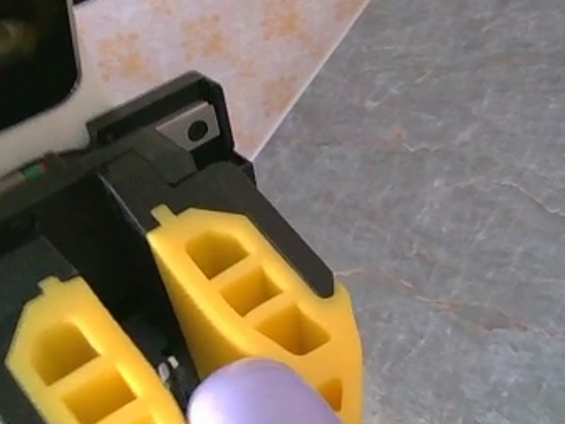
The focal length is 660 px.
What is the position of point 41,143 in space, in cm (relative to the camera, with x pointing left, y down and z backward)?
(5.4, -1.5, -15.1)

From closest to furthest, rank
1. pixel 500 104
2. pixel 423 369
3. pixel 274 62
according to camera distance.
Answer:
1. pixel 423 369
2. pixel 500 104
3. pixel 274 62

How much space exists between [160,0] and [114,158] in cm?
60.8

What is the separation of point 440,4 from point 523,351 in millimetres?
357

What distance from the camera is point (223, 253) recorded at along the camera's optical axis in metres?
0.138

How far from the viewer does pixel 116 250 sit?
15.7cm

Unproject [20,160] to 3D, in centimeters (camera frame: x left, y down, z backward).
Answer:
(5.8, -1.1, -15.0)

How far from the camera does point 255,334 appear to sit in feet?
0.407

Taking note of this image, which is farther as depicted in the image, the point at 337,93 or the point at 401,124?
the point at 337,93

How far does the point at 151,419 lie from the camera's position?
0.113 m

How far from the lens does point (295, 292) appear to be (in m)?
0.130

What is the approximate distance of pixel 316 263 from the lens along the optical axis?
134 mm

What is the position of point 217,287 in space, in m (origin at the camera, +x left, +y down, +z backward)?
(0.013, 0.015, -0.129)

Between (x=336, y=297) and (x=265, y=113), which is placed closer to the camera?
(x=336, y=297)

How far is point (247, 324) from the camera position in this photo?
125mm

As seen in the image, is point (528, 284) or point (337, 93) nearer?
point (528, 284)

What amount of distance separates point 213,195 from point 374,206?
0.438 m

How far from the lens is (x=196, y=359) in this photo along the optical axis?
0.490 feet

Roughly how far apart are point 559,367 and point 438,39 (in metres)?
0.333

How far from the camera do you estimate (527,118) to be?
489 mm

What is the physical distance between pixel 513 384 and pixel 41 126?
34.9 cm

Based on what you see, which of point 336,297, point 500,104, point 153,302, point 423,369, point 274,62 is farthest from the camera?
point 274,62

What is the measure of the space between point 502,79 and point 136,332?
437 millimetres
